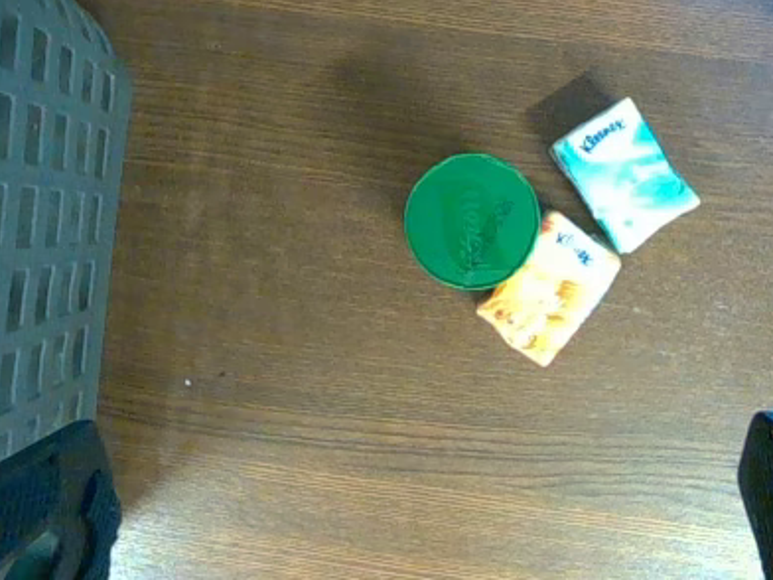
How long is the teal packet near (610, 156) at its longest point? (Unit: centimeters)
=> 7.2 cm
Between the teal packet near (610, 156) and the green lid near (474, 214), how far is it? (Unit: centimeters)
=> 10.1 cm
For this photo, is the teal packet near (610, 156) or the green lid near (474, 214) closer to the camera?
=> the green lid
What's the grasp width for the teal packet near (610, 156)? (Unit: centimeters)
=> 5.0 cm
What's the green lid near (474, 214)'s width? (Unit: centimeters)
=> 6.5 cm
